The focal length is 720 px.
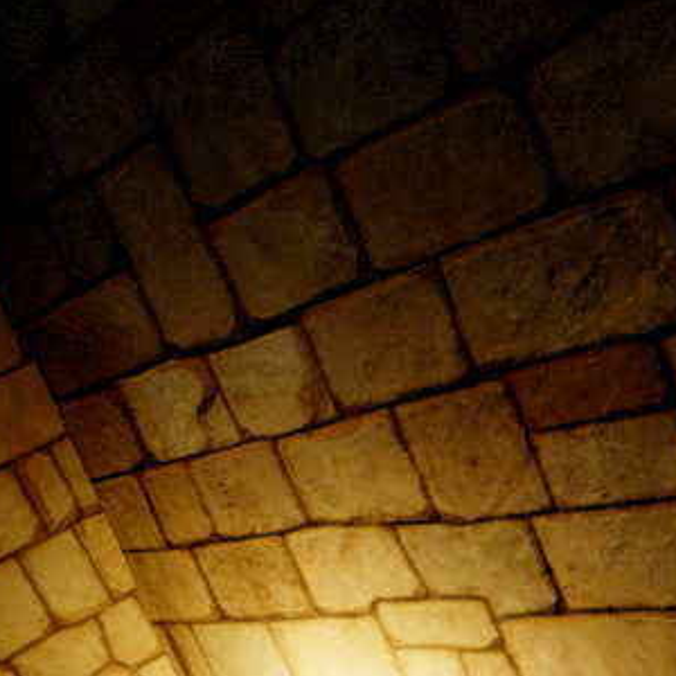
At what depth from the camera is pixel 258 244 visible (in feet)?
6.72

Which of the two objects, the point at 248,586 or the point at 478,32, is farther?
the point at 248,586

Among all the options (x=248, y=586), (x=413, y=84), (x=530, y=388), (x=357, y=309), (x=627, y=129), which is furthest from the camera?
(x=248, y=586)

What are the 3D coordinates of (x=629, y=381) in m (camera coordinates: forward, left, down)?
(1.75, -0.64, 0.10)

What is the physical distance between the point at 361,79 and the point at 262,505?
135 centimetres

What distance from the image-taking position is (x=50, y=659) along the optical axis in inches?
108

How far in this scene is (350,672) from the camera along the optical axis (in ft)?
8.00

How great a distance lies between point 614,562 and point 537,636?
1.13 ft

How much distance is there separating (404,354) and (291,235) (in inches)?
17.5

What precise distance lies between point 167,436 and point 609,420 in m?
1.40

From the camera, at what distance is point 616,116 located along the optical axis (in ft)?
5.21

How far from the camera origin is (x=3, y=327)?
2.61 m

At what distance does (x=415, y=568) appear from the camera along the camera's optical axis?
2179 mm

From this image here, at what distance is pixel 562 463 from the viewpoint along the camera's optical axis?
1.88 meters

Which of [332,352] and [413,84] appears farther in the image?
[332,352]

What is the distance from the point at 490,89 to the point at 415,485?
1.05 metres

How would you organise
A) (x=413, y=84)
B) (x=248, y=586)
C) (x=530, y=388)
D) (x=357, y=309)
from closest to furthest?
1. (x=413, y=84)
2. (x=530, y=388)
3. (x=357, y=309)
4. (x=248, y=586)

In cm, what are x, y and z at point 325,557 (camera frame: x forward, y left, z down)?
(232, 5, 71)

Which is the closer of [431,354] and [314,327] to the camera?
[431,354]

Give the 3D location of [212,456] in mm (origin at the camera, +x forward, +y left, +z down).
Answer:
(2403, 434, 406)

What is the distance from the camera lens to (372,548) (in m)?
2.22

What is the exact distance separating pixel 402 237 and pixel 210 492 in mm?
1157

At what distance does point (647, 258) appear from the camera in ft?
5.42
